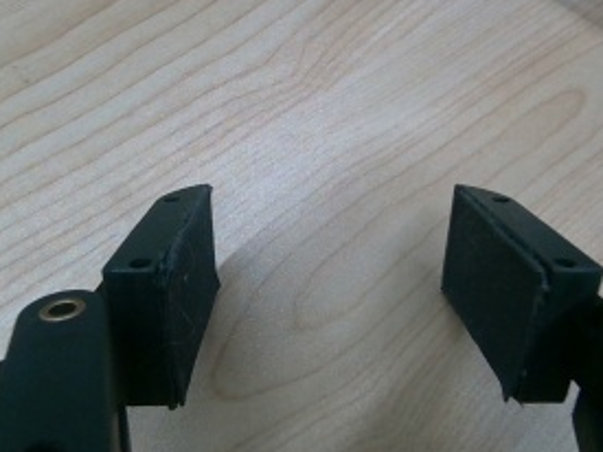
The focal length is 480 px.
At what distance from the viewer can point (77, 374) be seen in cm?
5.6

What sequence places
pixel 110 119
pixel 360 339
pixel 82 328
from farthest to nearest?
1. pixel 110 119
2. pixel 360 339
3. pixel 82 328

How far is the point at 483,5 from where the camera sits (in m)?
0.150

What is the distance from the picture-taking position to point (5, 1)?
0.147 metres

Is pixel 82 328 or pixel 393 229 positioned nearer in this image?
pixel 82 328

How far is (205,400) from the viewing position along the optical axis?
0.095 m

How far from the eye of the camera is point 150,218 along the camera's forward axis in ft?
0.275

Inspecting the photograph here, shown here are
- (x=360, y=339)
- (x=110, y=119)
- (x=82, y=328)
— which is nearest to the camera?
(x=82, y=328)

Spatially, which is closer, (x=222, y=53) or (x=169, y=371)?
(x=169, y=371)

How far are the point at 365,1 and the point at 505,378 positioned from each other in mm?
121

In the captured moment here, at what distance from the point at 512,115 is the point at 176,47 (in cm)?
9.6

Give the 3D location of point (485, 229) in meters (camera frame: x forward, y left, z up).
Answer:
(0.080, -0.031, -0.001)

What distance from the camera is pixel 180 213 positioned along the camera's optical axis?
8.4 cm

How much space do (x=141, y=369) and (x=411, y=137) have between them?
88mm

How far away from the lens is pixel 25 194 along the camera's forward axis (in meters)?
0.116

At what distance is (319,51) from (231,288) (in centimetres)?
7.6

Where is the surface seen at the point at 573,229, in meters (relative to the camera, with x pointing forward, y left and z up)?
(0.114, -0.066, -0.001)

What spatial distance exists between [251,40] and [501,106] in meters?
0.073

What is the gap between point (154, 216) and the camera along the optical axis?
0.084m

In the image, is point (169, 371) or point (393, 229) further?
point (393, 229)

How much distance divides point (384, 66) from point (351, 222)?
5.2 cm

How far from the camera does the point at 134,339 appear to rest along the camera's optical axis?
0.231 feet

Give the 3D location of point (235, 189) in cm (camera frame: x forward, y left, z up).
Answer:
(11.8, 1.6, 0.9)
